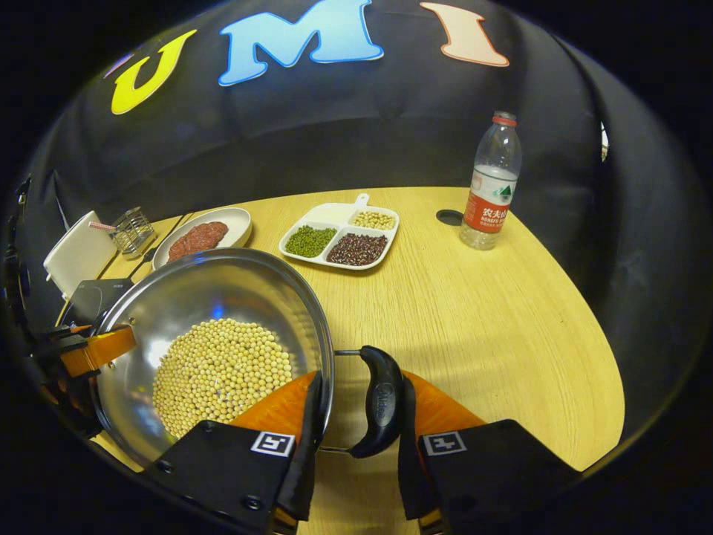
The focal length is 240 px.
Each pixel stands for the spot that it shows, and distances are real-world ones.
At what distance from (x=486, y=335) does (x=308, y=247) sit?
263mm

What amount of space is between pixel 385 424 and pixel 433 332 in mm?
155

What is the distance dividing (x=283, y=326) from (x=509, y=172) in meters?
0.325

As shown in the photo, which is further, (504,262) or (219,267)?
(504,262)

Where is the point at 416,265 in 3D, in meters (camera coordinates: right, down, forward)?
(0.078, -0.003, 0.306)

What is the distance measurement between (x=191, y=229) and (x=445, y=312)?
17.66 inches

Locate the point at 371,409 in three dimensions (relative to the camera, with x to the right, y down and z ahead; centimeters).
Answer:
(0.7, 7.4, 9.2)

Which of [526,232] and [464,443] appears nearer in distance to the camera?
[464,443]

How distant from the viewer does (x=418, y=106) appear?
37.5cm

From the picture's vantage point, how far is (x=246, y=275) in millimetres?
212

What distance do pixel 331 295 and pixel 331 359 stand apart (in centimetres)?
15.6

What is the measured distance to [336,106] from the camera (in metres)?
0.380

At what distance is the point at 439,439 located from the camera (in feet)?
0.191

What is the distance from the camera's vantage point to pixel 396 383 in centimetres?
10.5

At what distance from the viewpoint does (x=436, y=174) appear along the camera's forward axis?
1.613 ft

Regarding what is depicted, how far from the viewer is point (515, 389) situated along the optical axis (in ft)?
0.520

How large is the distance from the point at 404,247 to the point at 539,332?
225 millimetres

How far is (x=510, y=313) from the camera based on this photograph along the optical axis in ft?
0.752

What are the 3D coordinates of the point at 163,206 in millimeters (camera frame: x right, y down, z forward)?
(-565, -209, 512)

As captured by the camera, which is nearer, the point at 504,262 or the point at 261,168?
the point at 504,262

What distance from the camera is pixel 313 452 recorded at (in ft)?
0.202

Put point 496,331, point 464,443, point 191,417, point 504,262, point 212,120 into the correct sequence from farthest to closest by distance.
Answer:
point 212,120
point 504,262
point 496,331
point 191,417
point 464,443

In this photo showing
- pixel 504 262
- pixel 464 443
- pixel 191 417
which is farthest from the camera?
pixel 504 262
